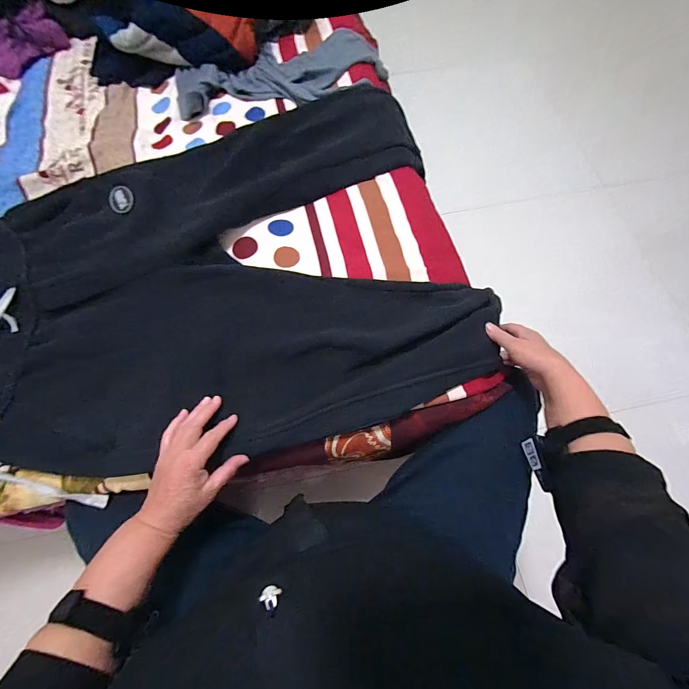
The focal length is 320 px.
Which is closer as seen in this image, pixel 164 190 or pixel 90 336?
pixel 90 336

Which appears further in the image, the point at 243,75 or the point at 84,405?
the point at 243,75

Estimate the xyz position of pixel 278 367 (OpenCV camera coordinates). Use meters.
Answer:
(-0.093, 0.032, 0.457)

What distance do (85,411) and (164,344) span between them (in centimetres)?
13.2

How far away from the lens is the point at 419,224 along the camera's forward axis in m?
0.538

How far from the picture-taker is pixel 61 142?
64.6cm

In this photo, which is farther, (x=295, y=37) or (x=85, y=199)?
(x=295, y=37)

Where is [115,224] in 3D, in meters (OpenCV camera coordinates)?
(-0.376, -0.198, 0.528)

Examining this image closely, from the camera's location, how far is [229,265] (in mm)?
511

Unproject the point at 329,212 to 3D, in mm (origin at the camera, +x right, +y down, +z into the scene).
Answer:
(-26, -225, 547)

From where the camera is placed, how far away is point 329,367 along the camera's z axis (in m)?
0.447

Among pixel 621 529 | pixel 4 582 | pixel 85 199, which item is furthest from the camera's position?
pixel 4 582

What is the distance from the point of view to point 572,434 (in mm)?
363

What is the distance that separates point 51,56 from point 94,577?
1069 millimetres

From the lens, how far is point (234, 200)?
1.781 feet

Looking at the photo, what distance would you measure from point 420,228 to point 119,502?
0.620 meters

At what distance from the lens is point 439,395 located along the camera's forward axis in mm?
455

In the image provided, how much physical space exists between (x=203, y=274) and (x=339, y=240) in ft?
0.730

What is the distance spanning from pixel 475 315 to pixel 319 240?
0.274m

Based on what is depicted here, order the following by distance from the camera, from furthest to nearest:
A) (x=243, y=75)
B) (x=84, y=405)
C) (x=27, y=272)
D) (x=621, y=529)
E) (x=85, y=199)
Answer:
(x=243, y=75) → (x=85, y=199) → (x=27, y=272) → (x=84, y=405) → (x=621, y=529)

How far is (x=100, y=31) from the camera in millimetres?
676

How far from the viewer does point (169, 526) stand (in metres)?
0.355

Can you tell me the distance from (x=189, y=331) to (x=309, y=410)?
0.218 m
